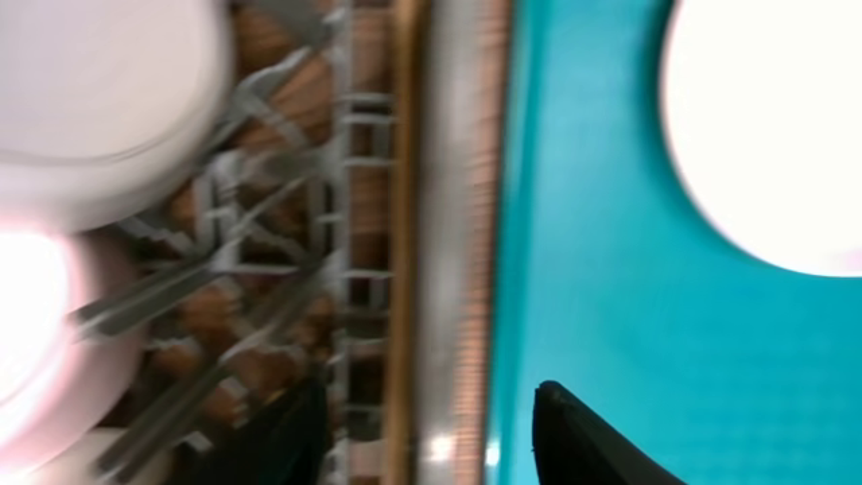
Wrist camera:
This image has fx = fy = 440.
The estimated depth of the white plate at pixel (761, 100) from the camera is 20.3 cm.
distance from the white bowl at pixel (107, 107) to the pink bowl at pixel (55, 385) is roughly 9.4 cm
